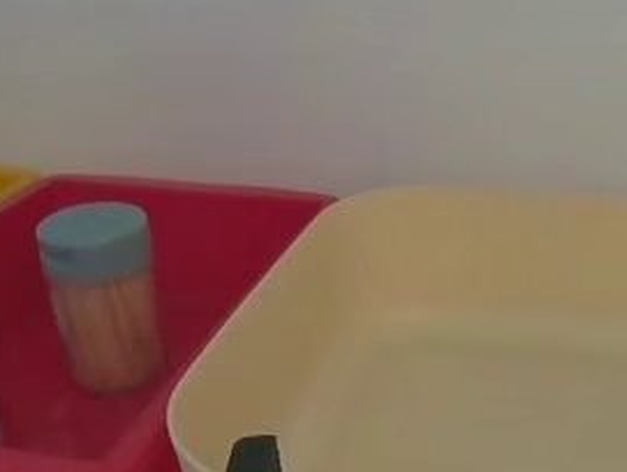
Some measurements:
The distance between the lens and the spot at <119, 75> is 58 centimeters.
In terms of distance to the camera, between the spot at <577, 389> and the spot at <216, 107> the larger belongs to the spot at <216, 107>.
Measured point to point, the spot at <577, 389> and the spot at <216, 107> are 27 centimeters apart.
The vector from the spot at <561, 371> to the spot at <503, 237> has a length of 8 centimeters.
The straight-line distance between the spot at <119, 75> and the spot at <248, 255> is 15 centimeters.
